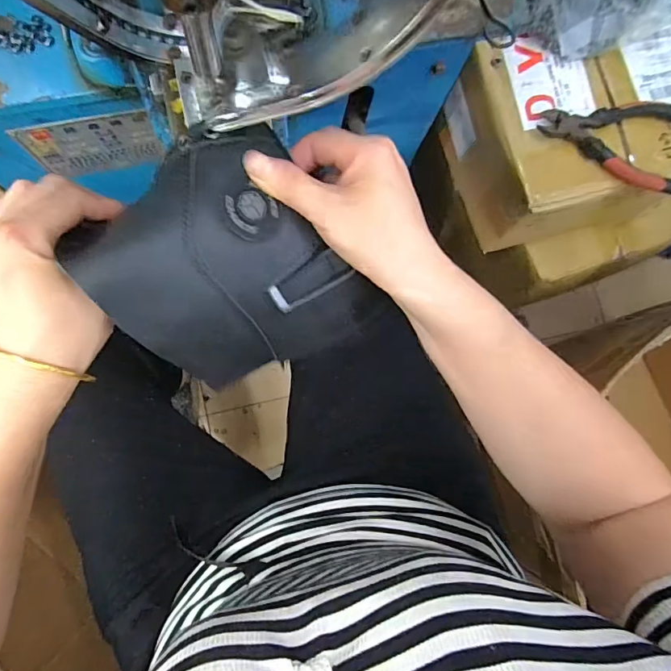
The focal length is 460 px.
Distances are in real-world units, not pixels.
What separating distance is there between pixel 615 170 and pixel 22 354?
0.524 meters

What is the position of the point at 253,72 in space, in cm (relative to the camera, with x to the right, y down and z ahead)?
(-4.4, -13.7, 23.6)

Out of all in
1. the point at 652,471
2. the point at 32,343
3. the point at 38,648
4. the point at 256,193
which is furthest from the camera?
the point at 38,648

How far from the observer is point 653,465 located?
29.8 cm

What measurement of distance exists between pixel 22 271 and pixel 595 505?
34.9 cm

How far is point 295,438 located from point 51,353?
34.3cm

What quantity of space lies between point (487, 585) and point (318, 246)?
0.654 ft

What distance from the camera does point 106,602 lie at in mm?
433

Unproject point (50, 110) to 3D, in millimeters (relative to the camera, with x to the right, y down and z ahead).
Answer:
(-250, -197, 382)

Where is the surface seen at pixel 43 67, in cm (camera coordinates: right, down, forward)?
(-24.6, -22.5, 36.7)

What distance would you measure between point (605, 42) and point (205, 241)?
1.548 ft

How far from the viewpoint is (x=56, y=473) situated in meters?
0.474

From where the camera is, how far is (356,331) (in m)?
0.345

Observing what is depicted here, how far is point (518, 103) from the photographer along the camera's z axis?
18.72 inches

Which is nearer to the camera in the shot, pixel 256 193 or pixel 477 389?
pixel 256 193

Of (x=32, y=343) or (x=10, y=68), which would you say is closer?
(x=32, y=343)

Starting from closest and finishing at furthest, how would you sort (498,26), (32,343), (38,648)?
(32,343) < (498,26) < (38,648)

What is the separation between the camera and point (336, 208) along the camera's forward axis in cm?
25.4

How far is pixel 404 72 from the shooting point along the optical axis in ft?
1.471

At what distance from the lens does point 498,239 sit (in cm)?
53.6

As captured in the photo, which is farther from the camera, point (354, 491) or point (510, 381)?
point (354, 491)

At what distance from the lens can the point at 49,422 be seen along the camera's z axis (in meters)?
0.250

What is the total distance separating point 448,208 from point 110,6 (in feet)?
1.998
